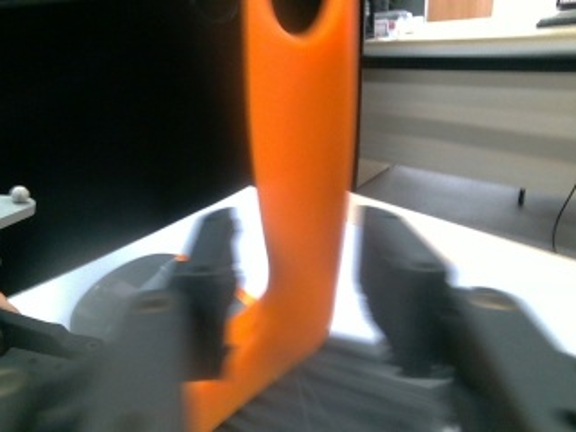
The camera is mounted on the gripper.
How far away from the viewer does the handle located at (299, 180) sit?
~8.8 cm
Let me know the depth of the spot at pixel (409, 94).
~147.2 cm
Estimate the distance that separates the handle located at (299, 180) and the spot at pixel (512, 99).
~139.3 cm
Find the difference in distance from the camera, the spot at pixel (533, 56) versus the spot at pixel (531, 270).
~51.0 cm
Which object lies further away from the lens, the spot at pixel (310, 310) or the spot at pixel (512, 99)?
the spot at pixel (512, 99)
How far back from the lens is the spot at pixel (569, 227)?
~142.5 cm
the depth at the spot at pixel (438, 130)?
~144.6 cm
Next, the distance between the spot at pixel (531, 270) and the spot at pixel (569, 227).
~126.9 cm
